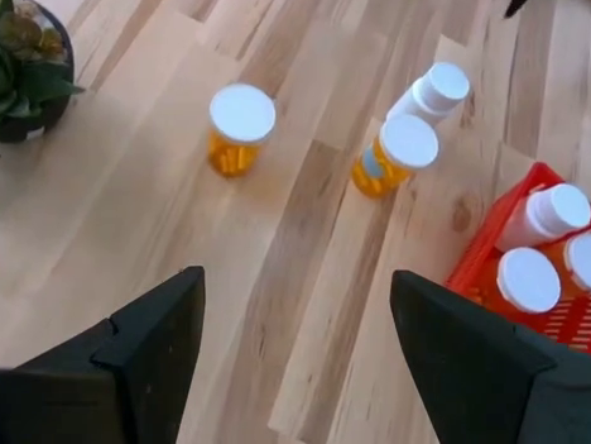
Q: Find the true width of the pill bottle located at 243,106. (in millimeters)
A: It measures about 40 mm.
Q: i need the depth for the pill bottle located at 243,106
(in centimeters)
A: I'd say 28.0 cm.
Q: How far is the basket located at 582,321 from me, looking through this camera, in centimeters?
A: I'd say 31.7 cm.
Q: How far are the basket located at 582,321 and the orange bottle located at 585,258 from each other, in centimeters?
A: Around 5.7 cm.
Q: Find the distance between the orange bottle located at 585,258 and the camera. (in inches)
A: Around 11.7 in.
